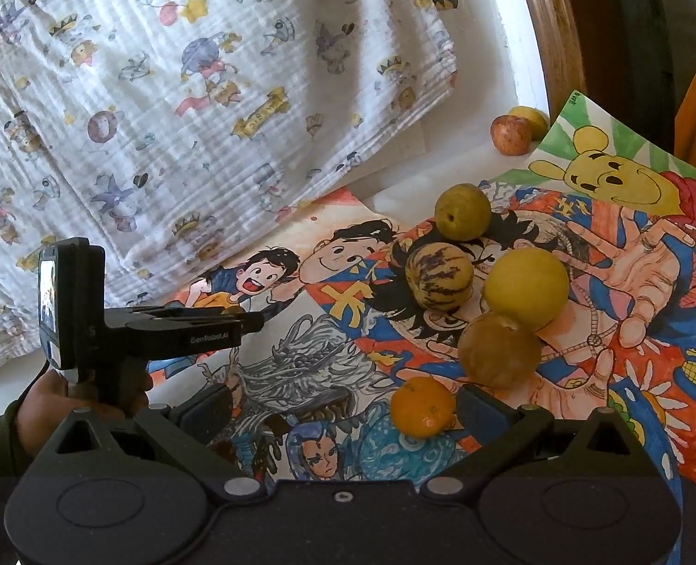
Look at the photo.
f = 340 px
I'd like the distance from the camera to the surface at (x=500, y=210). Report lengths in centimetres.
34.8 cm
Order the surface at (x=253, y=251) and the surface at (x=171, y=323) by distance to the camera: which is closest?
the surface at (x=171, y=323)
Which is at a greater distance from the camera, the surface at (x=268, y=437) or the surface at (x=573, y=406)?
the surface at (x=268, y=437)
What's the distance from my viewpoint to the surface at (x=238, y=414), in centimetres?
24.1 cm
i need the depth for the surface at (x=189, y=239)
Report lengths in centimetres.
36.0 cm
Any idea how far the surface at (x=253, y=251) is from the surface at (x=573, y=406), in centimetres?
37.8 cm
